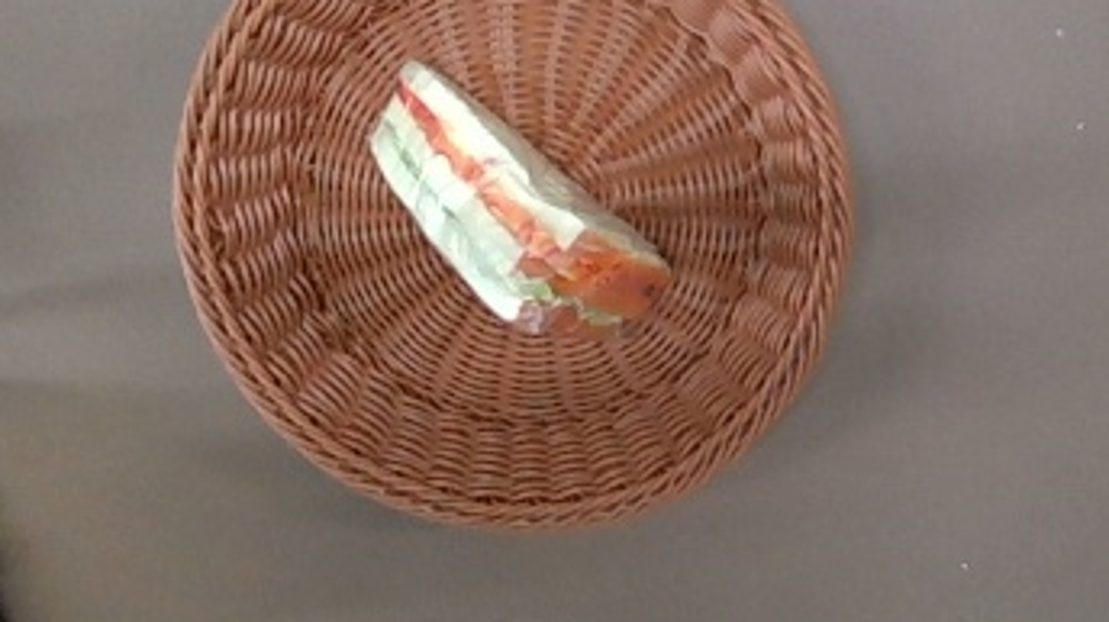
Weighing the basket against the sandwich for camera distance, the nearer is the sandwich.
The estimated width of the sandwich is 57 millimetres.
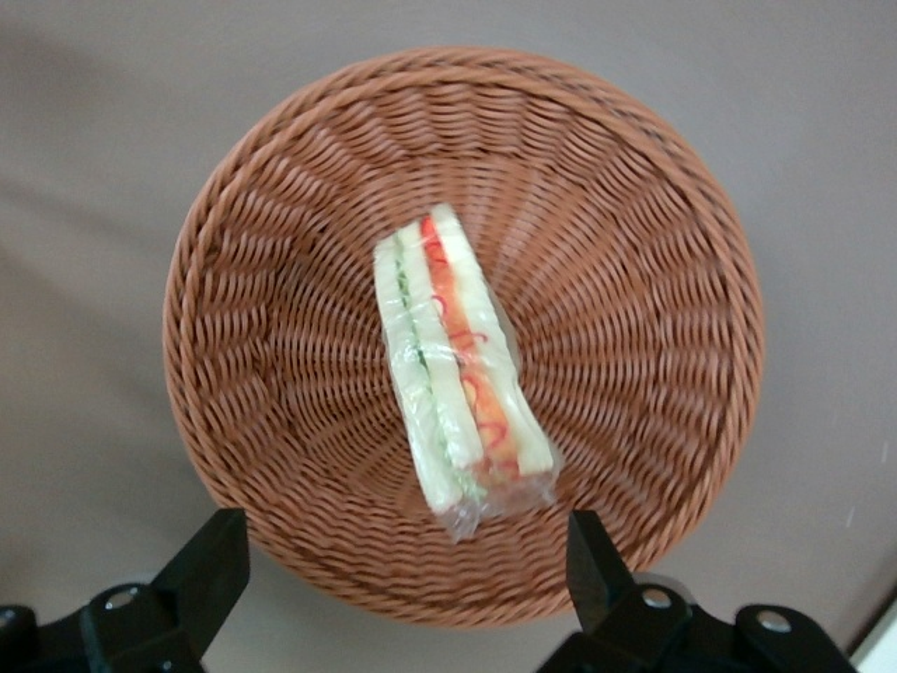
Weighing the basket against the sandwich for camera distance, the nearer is the sandwich.
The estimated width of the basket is 289 millimetres.
